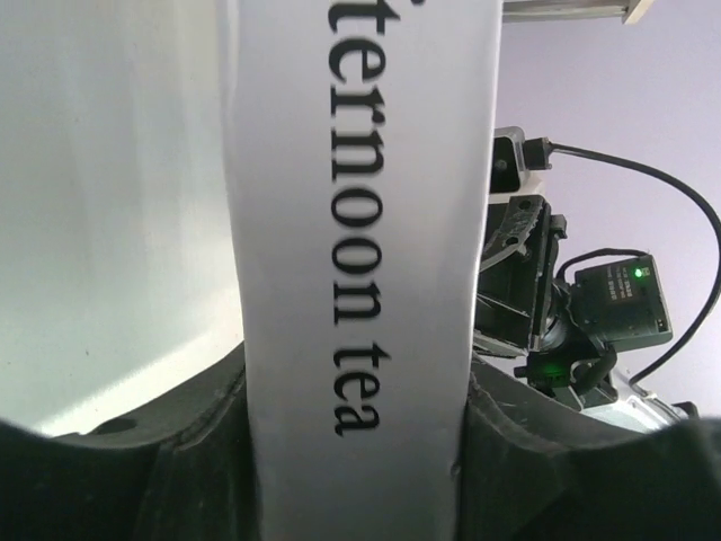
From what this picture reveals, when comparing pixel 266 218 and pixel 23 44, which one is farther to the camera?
pixel 23 44

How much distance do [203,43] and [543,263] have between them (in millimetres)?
245

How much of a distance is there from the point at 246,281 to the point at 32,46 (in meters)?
0.154

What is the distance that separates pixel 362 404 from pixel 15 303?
0.147 m

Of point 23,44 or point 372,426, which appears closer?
point 372,426

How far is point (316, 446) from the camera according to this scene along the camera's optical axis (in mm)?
89

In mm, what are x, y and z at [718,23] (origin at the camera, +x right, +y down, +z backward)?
(504, -349, -681)

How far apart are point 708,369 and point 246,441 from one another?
920mm

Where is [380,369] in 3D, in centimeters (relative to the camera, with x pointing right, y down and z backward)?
(0.3, 1.7, -8.5)

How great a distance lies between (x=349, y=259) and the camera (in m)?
0.079

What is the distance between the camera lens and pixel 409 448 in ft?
0.296

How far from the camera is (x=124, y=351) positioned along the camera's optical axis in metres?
0.225

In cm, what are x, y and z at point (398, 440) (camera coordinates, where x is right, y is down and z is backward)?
(0.7, 3.2, -9.0)

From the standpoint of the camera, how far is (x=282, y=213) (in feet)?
0.251

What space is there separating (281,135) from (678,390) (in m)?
0.938

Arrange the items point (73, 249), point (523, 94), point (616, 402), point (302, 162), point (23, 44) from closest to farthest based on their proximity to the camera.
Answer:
point (302, 162) < point (23, 44) < point (73, 249) < point (616, 402) < point (523, 94)

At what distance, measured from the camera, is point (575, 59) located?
727 millimetres

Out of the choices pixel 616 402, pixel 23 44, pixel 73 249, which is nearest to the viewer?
pixel 23 44

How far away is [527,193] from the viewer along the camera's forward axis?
1.100 feet

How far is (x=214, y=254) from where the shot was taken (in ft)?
0.993

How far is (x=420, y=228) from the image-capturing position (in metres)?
0.078
